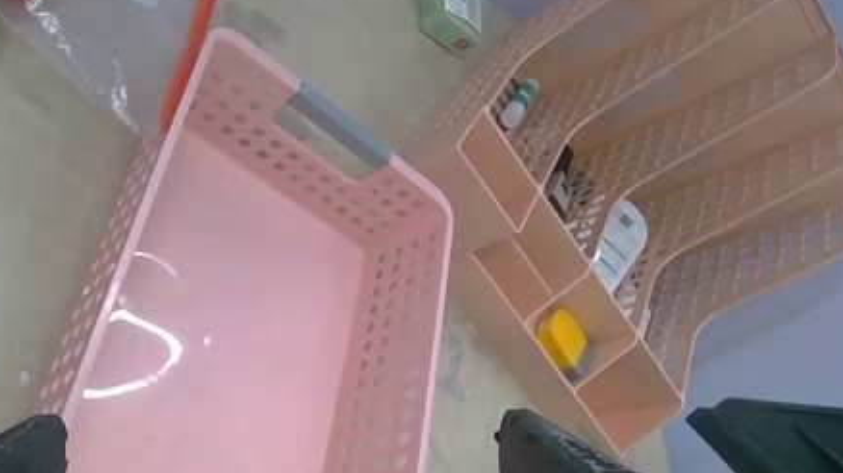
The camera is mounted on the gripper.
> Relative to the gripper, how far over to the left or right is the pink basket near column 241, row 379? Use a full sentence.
The TCP must translate sideways to align with the pink basket near column 241, row 379, by 0.040 m left.
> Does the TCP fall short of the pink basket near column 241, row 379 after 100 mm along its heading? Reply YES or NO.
YES
